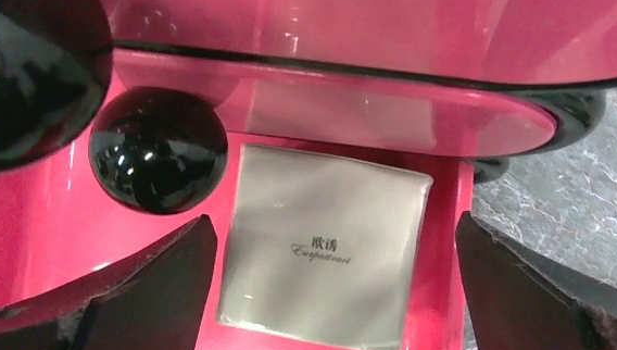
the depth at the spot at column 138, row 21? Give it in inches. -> 3
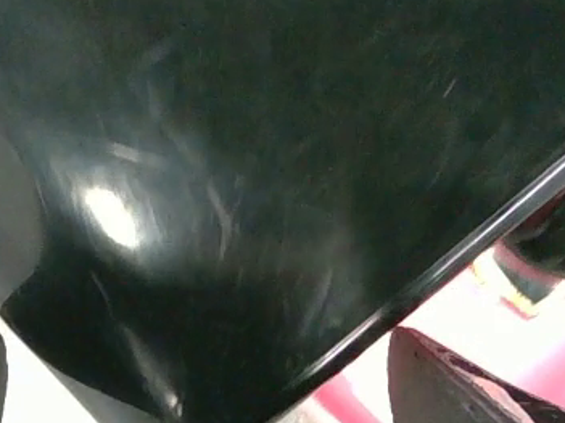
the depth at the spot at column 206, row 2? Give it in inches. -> 4
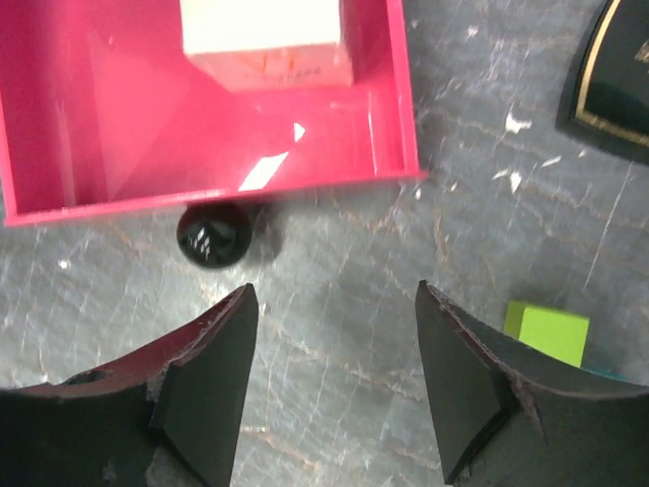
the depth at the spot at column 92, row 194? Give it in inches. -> 8
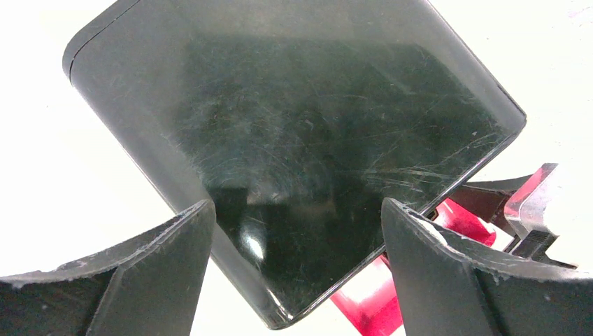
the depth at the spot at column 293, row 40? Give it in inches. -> 6
